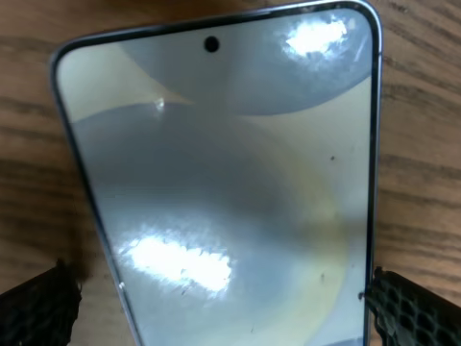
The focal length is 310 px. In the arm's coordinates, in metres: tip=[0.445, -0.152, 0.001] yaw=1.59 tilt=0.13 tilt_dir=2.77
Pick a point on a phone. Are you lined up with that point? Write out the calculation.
Phone: at (219, 107)
Going straight down, the gripper lands at: (224, 284)
Offset right in the picture ≈ -0.001 m
Offset up in the picture ≈ 0.053 m
Picture right, in the arm's axes = (cos(yaw), sin(yaw)) = (cos(1.59), sin(1.59)) = (-0.019, 1.000)
Picture up, in the arm's axes = (-sin(yaw), cos(yaw)) = (-1.000, -0.019)
Move = offset right * picture right + offset up * picture up = -0.001 * (-0.019, 1.000) + 0.053 * (-1.000, -0.019) = (-0.053, -0.002) m
Target = tip + move = (0.445, -0.152) + (-0.053, -0.002) = (0.392, -0.154) m
Distance to move = sqrt((-0.053)^2 + (-0.002)^2) = 0.053 m
Lined up (within 0.02 m)? 0.053 >= 0.02, so no
